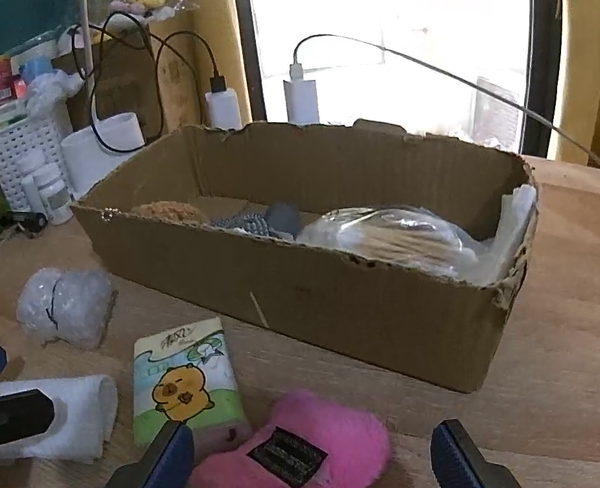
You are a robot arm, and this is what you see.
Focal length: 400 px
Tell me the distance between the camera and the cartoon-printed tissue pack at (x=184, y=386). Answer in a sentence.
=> The cartoon-printed tissue pack at (x=184, y=386) lies at roughly 15.0 centimeters from the camera.
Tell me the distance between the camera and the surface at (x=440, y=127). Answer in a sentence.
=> The surface at (x=440, y=127) lies at roughly 196.8 centimeters from the camera.
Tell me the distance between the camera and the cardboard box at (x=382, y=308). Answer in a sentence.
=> The cardboard box at (x=382, y=308) lies at roughly 14.6 centimeters from the camera.
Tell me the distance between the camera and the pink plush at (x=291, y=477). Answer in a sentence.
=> The pink plush at (x=291, y=477) lies at roughly 10.7 centimeters from the camera.
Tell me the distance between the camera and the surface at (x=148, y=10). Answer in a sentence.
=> The surface at (x=148, y=10) lies at roughly 44.2 centimeters from the camera.
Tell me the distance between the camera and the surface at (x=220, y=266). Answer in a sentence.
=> The surface at (x=220, y=266) lies at roughly 18.3 centimeters from the camera.
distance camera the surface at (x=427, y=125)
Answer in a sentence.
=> The depth of the surface at (x=427, y=125) is 198.7 centimeters.
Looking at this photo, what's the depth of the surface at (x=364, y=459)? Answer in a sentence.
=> The surface at (x=364, y=459) lies at roughly 11.5 centimeters from the camera.
